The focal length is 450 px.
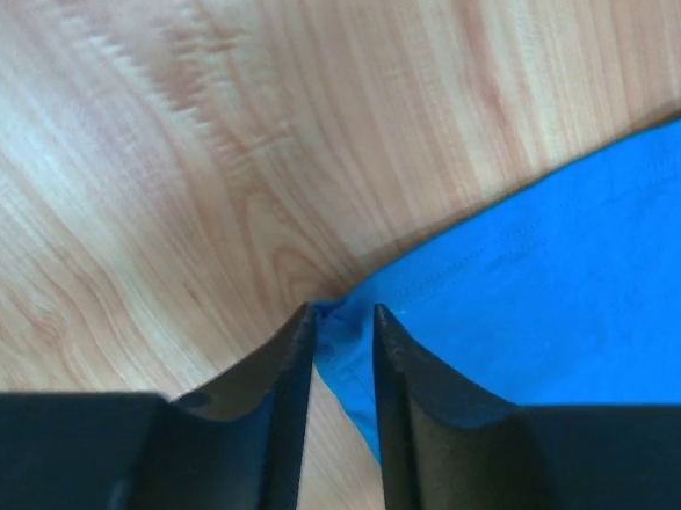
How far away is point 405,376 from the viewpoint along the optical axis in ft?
0.287

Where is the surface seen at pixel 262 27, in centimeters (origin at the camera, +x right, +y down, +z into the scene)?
(-2.1, -6.1, 12.1)

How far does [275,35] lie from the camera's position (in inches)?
4.83

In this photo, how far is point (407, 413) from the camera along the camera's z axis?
0.066m

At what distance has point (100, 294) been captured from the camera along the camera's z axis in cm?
13.1

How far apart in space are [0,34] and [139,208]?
0.164ft

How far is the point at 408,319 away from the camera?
0.161 meters

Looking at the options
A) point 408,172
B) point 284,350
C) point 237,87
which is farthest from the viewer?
point 408,172

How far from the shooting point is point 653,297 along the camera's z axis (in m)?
0.192

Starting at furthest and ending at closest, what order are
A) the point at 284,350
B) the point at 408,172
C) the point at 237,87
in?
the point at 408,172, the point at 237,87, the point at 284,350

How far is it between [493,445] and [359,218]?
0.112 meters

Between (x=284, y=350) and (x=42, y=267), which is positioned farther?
(x=42, y=267)

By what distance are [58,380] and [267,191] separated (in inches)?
3.33

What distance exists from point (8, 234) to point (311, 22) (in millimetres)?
99

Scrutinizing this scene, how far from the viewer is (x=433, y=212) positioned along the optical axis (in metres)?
0.152

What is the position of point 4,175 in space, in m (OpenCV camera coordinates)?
(-0.086, -0.020, 0.115)

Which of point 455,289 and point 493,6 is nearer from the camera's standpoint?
point 493,6

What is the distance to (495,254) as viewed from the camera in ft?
0.534

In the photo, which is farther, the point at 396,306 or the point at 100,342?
the point at 396,306

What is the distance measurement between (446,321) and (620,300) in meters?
0.082

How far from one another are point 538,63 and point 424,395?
122 millimetres

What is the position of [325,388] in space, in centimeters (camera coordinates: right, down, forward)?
(-0.5, 4.8, 16.2)

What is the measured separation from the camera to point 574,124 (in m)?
0.157
